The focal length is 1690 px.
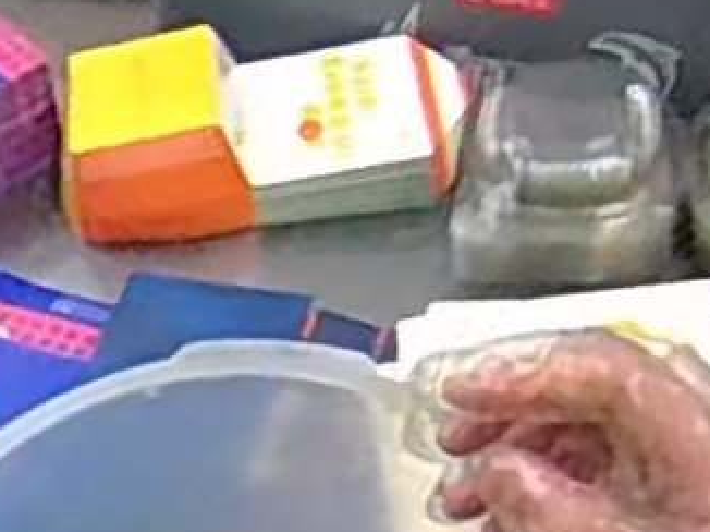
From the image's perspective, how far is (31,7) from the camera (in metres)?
2.441

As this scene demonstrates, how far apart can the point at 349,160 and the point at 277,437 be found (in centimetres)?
25.5

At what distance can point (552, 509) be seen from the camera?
1.502 feet

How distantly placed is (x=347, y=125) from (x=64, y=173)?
17.4 cm

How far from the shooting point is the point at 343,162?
1.009m

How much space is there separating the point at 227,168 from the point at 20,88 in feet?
0.436

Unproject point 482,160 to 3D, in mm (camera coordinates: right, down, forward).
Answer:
(72, -60, 966)

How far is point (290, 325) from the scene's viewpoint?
92.5 cm

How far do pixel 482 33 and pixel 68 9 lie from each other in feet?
4.936

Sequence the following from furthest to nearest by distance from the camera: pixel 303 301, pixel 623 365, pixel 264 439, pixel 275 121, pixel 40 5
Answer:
1. pixel 40 5
2. pixel 275 121
3. pixel 303 301
4. pixel 264 439
5. pixel 623 365

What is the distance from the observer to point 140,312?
92.6 cm

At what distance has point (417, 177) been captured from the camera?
99.8 centimetres

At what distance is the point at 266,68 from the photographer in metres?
1.047

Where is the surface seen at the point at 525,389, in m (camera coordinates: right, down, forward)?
(0.047, 0.034, 0.467)

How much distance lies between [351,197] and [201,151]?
94 millimetres

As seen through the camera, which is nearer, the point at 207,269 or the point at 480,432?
the point at 480,432

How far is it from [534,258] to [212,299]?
7.12 inches

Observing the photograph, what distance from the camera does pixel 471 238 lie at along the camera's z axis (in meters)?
0.955

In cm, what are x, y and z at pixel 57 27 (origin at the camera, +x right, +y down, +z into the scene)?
(-43.6, -35.0, 246.6)

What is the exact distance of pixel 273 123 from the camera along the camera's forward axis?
3.347ft

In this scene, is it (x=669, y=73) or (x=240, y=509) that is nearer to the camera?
(x=240, y=509)

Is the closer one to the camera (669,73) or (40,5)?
(669,73)

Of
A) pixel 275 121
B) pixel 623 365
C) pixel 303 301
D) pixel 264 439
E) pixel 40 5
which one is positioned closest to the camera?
pixel 623 365
